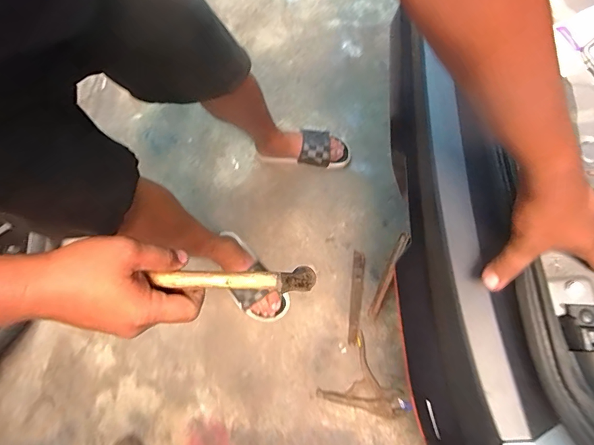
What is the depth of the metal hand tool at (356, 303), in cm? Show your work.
Edge pixels: (359, 252), (352, 345)
Actual span across the line of sight ≈ 25.0 cm
Span in the image = sqrt((359 - 352)^2 + (345 - 252)^2) = 93 px
Focal length ≈ 390 px
Depth = focal length * actual span / span in the image = 390 * 25.0 / 93 = 104.8 cm
